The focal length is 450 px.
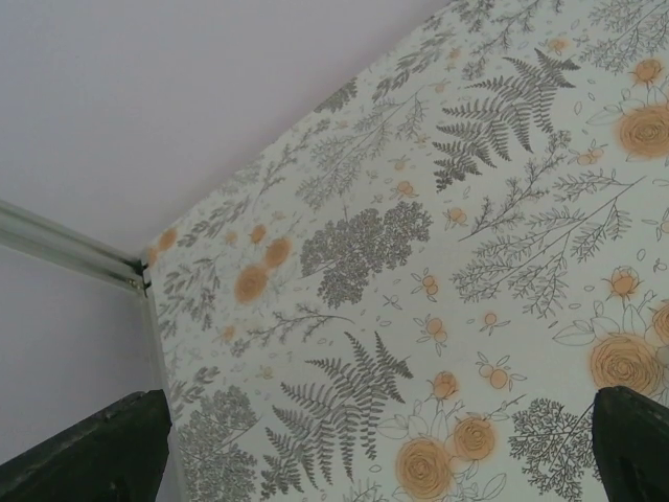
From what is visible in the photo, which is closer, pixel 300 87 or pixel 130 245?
pixel 300 87

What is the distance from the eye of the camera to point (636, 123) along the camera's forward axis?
0.32 metres

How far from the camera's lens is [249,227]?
0.49 meters

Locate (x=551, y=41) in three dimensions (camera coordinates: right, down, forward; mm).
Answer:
(191, -185, 382)

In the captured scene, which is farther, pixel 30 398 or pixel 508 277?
pixel 30 398

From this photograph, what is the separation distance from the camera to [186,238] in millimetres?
535

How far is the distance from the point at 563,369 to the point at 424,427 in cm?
10.2

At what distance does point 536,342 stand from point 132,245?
49.1 cm

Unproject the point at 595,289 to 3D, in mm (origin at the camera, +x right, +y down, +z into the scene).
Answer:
(175, 26, 289)

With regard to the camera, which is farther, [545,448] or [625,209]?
[625,209]

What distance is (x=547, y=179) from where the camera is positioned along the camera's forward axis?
33.5cm

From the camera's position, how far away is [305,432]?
36.0cm

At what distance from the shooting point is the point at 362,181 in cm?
43.2

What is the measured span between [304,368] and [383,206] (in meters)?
0.16

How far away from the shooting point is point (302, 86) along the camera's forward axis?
0.50 m

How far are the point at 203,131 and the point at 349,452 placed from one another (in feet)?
1.18

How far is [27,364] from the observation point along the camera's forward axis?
0.43m

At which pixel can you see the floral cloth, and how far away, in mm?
[510, 209], 342 mm
